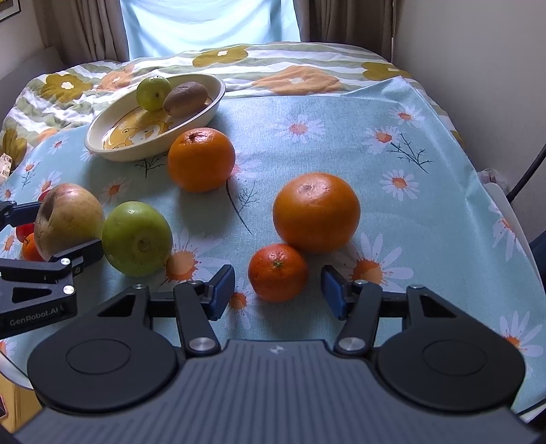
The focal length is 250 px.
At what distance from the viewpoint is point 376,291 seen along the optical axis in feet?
0.290

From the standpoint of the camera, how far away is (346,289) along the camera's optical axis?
99 millimetres

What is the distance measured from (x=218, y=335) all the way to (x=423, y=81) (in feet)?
4.072

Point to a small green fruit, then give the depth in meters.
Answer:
(153,88), 0.297 meters

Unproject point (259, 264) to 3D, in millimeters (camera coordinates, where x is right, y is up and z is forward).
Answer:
(-9, -32, 145)

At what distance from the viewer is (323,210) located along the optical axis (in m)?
0.150

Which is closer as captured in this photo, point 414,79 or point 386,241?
point 386,241

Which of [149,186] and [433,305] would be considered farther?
[149,186]

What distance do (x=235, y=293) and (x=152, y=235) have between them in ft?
0.221

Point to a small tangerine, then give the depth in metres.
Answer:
(278, 271), 0.141 metres

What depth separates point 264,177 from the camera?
231mm

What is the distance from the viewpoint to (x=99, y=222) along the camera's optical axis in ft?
0.543

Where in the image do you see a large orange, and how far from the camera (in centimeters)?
(315, 211), 15.1 centimeters

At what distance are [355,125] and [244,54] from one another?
3.017 ft

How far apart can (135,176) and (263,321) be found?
8.00 inches

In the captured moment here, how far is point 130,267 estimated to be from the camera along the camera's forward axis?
149mm

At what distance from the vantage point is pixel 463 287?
148mm

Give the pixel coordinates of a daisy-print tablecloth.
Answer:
(341, 112)

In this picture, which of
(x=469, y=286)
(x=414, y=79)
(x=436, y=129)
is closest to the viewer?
(x=469, y=286)

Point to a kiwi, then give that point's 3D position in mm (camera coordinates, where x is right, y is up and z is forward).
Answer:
(186, 93), at (-113, 147, 284)

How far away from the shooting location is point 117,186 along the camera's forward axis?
237 millimetres

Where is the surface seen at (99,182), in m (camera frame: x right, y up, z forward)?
(-0.207, 0.032, 0.246)
